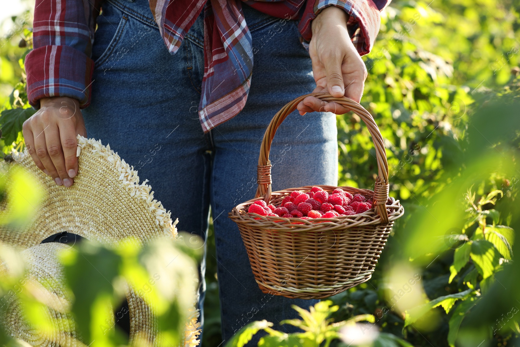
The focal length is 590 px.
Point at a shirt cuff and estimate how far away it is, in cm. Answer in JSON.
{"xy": [58, 74], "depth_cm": 92.0}
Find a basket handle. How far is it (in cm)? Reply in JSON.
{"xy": [374, 135], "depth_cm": 86.1}
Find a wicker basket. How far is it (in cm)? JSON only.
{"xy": [321, 237], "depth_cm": 81.2}
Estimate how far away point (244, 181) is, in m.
1.008
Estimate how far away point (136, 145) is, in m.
0.980
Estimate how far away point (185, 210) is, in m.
1.037
